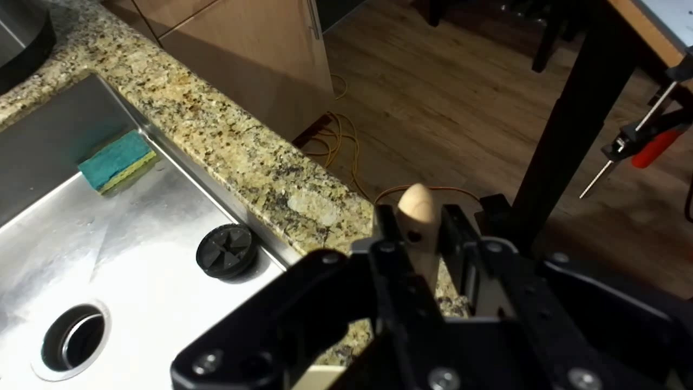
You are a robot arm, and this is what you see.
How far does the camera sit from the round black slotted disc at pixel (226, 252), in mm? 567mm.
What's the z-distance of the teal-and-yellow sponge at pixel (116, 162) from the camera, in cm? 68.5cm.
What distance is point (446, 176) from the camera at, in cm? 143.8cm.
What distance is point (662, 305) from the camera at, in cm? 9.9cm.
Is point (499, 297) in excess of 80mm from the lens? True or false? True.
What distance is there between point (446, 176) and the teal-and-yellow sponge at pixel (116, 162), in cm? 106.7cm.
